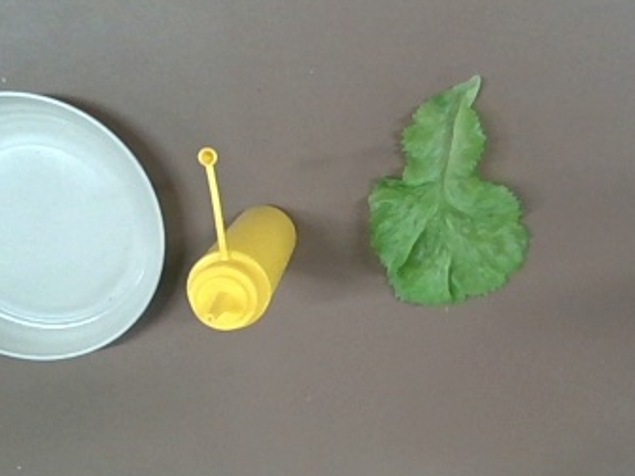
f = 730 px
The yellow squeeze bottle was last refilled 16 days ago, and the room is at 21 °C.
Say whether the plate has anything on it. Empty, as far as visible
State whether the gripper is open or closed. The gripper isn't visible in this photo, so I can't tell whether it's open or closed.
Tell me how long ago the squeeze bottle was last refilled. 16 days ago
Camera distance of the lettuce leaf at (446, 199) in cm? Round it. Roughly 52 cm.
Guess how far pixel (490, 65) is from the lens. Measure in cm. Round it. Roughly 51 cm from the viewpoint.
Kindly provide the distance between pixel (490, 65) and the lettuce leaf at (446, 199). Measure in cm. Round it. Close to 10 cm.
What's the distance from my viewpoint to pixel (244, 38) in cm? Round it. Depth: 53 cm.
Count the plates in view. There is one plate, partly cut off at the left edge.
